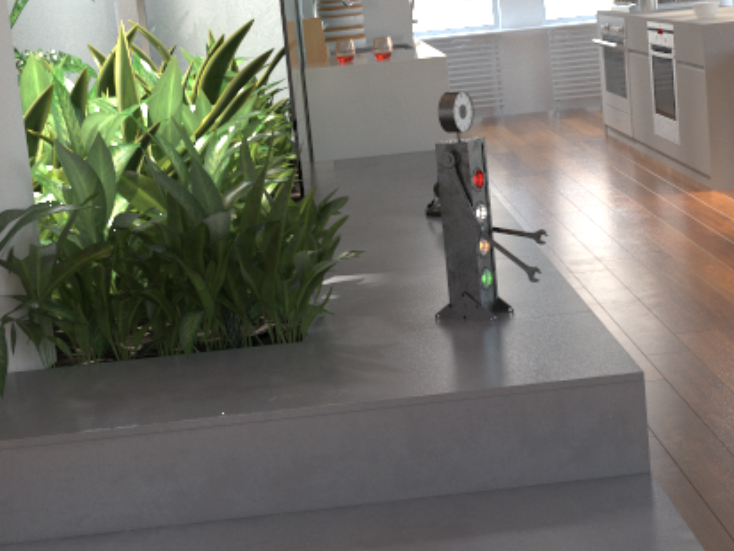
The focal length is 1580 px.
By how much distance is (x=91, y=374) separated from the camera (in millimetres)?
3730

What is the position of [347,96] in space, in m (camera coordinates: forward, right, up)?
(7.45, -0.09, 0.84)

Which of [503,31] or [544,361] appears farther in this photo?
[503,31]

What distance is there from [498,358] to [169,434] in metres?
0.75

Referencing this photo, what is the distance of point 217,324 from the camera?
388 cm

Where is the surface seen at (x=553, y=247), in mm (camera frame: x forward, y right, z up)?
(6736, 801, 118)

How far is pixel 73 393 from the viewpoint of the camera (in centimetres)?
356

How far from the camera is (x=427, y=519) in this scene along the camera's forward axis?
3.16 metres

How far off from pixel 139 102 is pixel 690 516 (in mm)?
2172

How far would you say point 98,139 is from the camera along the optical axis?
12.9ft

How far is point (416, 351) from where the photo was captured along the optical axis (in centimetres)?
363

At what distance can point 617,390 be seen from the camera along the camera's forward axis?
326cm

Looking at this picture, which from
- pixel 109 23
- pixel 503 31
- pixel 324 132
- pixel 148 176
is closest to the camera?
pixel 148 176

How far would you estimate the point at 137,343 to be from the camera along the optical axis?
3868 mm

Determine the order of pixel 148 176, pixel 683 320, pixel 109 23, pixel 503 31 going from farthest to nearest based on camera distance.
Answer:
pixel 503 31 > pixel 109 23 > pixel 683 320 > pixel 148 176

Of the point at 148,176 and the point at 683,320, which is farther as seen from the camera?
the point at 683,320

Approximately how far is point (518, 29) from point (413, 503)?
30.8ft

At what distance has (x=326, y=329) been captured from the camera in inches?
155

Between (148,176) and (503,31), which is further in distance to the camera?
(503,31)

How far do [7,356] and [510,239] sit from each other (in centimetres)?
189

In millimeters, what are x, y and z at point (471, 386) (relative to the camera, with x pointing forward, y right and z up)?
(3282, 219, -231)

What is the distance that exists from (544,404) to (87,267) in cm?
126

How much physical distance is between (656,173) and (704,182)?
618mm
